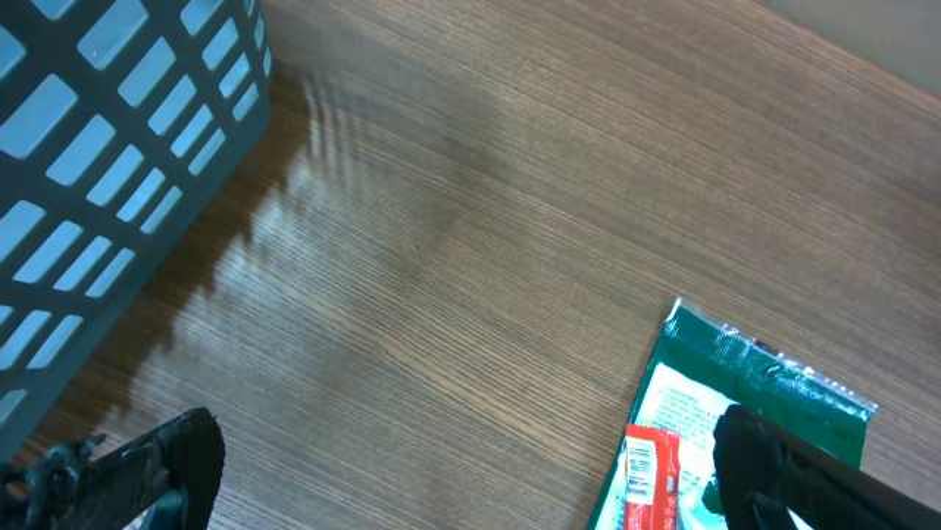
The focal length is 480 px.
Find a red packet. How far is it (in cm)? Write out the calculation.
Pixel: (652, 464)
Endpoints: (626, 476), (678, 478)
Apparent size = √((678 - 626)² + (478 - 476)²) = 52 px
Physical size ≈ 3.0 cm
Depth = focal length · physical size / apparent size = 480 · 3.0 / 52 = 27.7 cm
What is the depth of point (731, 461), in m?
0.086
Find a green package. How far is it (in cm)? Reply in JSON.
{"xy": [716, 368], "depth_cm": 29.4}
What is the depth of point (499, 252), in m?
0.303
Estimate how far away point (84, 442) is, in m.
0.242
